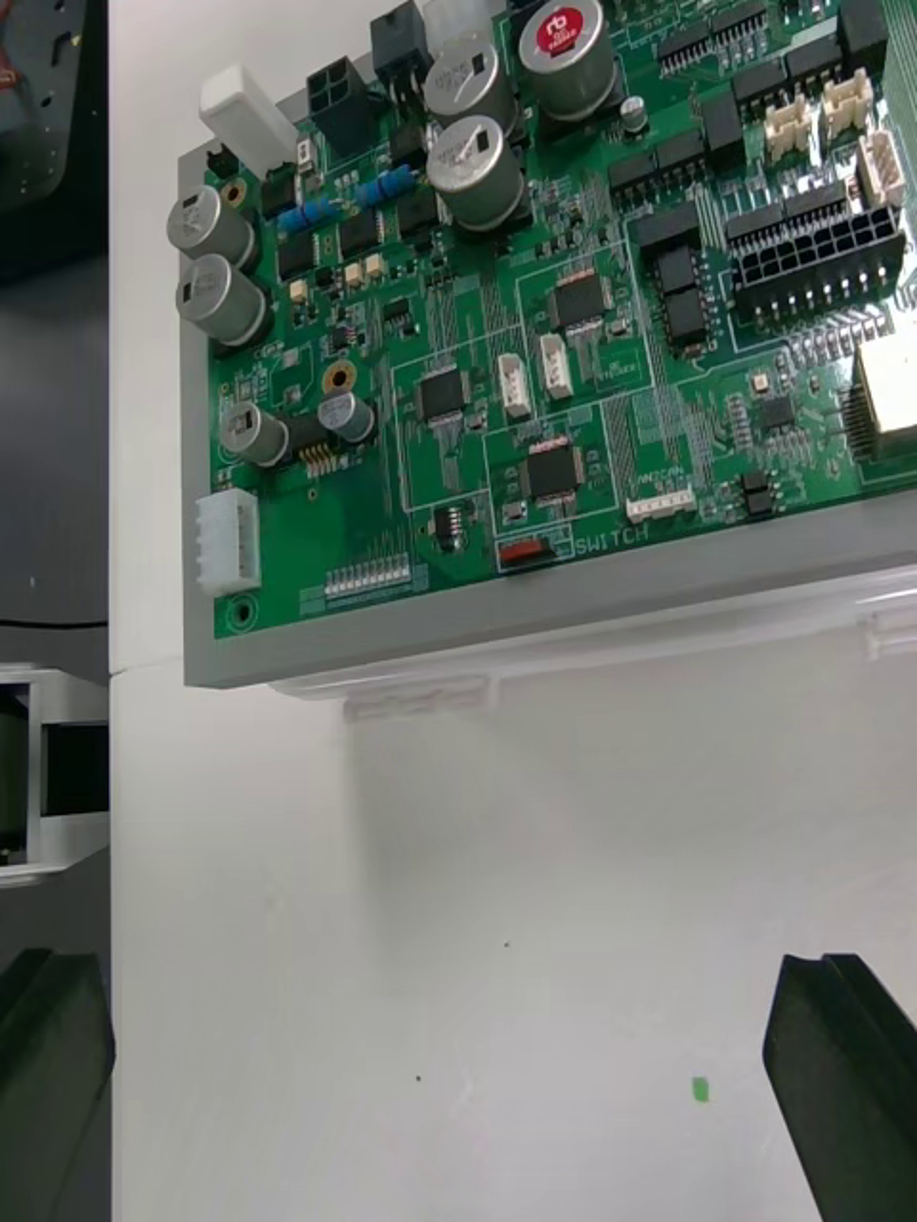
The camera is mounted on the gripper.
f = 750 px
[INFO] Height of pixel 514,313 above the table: 162 millimetres
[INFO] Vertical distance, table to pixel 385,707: 0 millimetres
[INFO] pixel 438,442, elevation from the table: 160 millimetres
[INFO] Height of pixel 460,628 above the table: 159 millimetres
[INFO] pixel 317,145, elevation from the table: 161 millimetres
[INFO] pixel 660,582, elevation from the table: 160 millimetres
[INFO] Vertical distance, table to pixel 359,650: 158 millimetres
